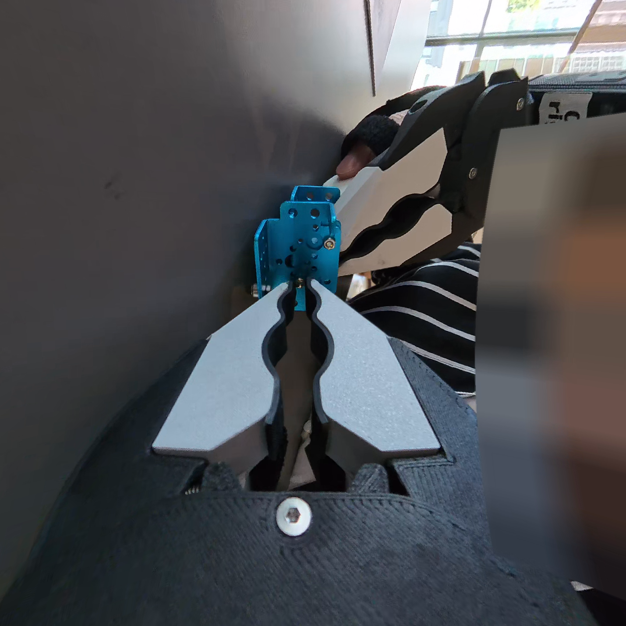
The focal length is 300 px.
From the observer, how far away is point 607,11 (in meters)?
2.426

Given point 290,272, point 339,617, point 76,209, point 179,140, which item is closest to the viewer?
point 339,617

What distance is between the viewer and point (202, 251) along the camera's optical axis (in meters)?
0.106

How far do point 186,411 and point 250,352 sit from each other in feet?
0.082

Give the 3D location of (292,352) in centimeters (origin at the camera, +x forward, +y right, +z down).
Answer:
(23.1, -1.7, 3.1)

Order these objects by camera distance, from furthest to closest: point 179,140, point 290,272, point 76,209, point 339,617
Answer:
point 290,272, point 179,140, point 76,209, point 339,617

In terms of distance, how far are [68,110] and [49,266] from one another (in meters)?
0.032

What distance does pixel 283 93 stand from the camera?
5.15 inches

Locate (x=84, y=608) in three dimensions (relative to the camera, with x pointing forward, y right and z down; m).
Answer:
(0.040, -0.032, 0.041)

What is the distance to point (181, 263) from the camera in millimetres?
98

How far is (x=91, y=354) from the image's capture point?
0.076m

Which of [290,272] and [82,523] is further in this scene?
[290,272]

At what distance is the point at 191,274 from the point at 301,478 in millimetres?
271

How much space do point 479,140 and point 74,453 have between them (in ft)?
0.725

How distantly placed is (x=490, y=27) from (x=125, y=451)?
413.7 centimetres

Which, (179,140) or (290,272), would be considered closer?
(179,140)

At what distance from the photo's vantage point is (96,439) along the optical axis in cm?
8.3

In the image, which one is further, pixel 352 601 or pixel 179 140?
pixel 179 140

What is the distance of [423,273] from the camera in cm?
32.3

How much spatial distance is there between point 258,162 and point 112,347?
0.306 feet

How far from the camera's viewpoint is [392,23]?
27.0 centimetres

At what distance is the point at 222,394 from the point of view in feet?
0.251

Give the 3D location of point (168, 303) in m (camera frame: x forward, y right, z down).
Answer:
(0.096, -0.048, -0.003)
